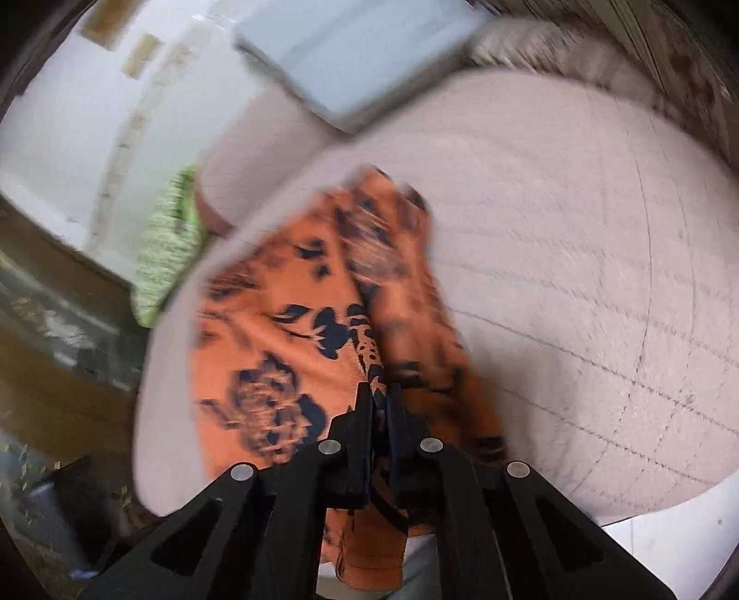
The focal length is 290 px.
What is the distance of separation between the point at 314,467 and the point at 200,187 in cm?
79.2

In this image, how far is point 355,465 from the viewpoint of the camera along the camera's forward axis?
2.86 inches

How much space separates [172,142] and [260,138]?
490 mm

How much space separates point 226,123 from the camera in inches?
25.71

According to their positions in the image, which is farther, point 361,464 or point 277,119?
point 277,119

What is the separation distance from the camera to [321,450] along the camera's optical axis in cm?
7.4

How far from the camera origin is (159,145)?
641mm

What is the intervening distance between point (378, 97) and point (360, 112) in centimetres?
4.4

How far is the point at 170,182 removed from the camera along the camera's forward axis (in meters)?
0.689

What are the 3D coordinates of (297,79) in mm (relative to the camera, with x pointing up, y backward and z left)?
(421, -363, 133)

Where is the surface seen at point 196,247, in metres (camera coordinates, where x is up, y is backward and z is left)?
(0.197, -0.695, 0.512)

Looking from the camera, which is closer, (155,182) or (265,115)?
(265,115)

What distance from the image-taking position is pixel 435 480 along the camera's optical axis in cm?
6.6

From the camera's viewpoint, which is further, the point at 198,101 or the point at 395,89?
the point at 198,101

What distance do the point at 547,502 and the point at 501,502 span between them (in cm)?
1.3

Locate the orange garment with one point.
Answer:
(276, 342)

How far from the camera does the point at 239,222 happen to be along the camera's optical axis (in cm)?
65.5

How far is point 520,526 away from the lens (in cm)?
4.4
